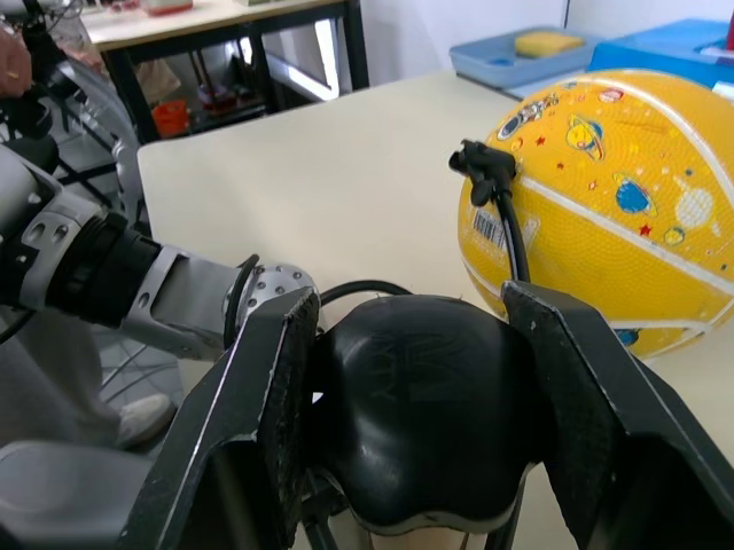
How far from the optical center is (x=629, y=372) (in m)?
0.06

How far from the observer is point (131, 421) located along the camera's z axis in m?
1.05

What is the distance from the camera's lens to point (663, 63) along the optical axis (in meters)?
0.46

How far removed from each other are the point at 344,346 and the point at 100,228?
0.742ft

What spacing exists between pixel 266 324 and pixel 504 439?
0.04 meters

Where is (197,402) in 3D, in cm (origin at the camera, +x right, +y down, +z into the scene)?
(-2.4, 1.8, 6.3)

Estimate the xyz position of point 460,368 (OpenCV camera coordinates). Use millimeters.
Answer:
(16, 16, 74)

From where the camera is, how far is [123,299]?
9.79 inches

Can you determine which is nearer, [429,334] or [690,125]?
[429,334]

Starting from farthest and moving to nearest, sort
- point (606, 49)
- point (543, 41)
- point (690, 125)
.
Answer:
point (543, 41) > point (606, 49) > point (690, 125)

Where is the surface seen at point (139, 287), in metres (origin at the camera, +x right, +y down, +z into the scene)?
(-0.128, 0.008, 0.251)

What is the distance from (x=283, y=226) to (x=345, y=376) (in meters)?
0.41

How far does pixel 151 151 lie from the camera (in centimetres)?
69.3

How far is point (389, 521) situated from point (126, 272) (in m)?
0.23

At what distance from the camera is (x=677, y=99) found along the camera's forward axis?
211 millimetres

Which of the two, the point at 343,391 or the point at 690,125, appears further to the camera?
the point at 690,125

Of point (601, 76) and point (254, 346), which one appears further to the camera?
point (601, 76)

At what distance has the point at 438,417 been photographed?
0.228ft

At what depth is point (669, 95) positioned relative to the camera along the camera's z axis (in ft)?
0.69

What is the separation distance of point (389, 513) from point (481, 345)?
31 mm

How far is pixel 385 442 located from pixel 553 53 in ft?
2.76

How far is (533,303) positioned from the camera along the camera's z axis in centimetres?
8.3

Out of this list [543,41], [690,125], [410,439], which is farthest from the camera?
[543,41]
